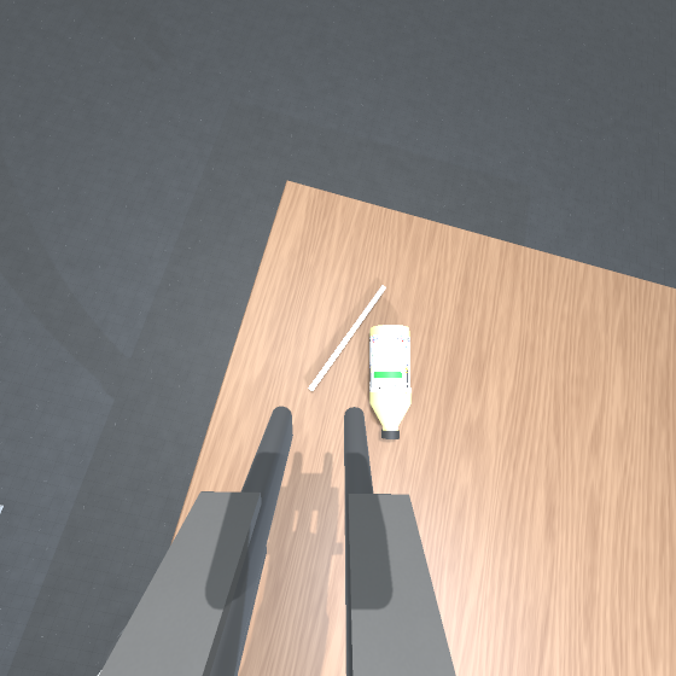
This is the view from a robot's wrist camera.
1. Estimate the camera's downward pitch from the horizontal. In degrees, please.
78 deg
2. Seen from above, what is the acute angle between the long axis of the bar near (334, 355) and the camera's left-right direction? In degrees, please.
55 deg
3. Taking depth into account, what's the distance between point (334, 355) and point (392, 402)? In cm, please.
12.8cm
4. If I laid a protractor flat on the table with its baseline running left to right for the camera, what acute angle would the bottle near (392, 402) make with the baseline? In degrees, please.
88 deg
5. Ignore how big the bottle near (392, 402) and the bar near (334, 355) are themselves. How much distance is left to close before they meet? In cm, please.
2.0cm
